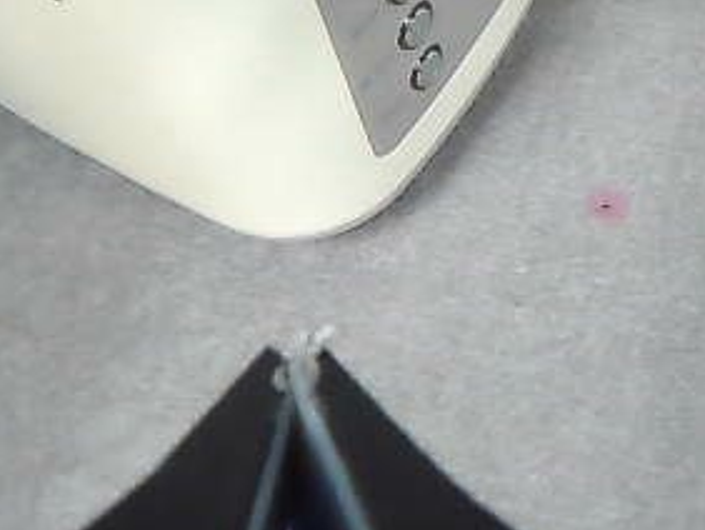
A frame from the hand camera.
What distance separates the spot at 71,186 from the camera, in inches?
Approximately 15.8 in.
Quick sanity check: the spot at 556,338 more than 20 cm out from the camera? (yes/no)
Yes.
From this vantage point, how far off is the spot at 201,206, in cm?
That's 34.8 cm.
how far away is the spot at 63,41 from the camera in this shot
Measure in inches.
Roughly 10.7 in.
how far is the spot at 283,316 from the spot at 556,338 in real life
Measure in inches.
Looks like 3.4 in.
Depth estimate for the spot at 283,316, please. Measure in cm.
Roughly 36.6 cm from the viewpoint.
